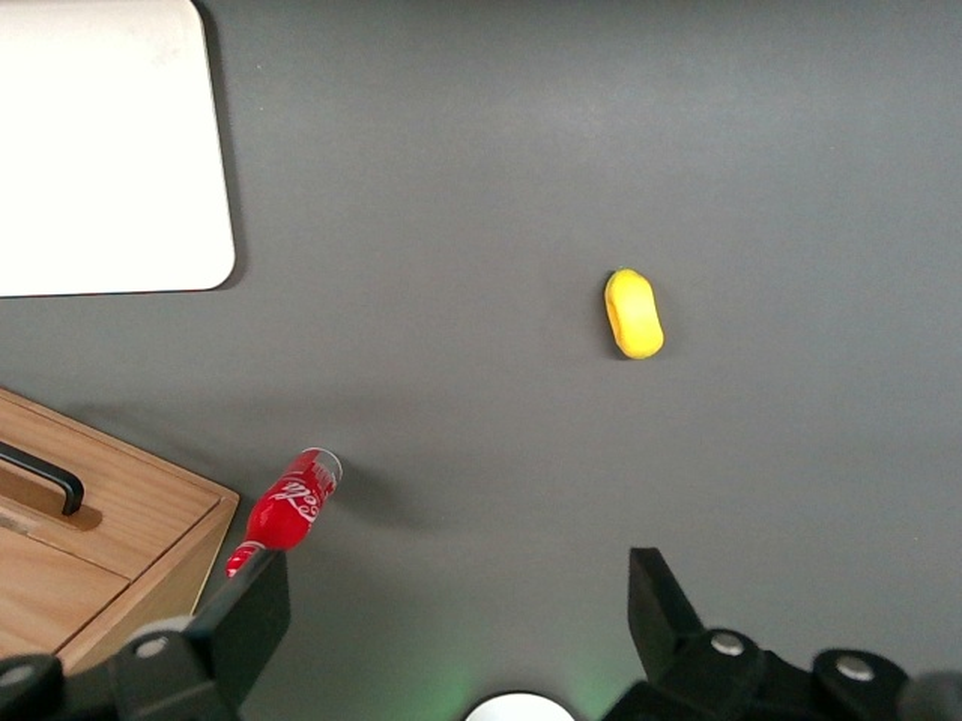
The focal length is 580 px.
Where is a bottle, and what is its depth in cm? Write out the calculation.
Position in the image: (286, 511)
Endpoints: (259, 501), (307, 532)
Size in the image = √((307 - 259)² + (532 - 501)²) = 57 px
Actual size ≈ 5.1 cm
Depth = focal length · actual size / size in the image = 580 · 5.1 / 57 = 51.9 cm
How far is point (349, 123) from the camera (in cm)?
53.1
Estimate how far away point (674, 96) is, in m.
0.523
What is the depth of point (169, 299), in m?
0.574
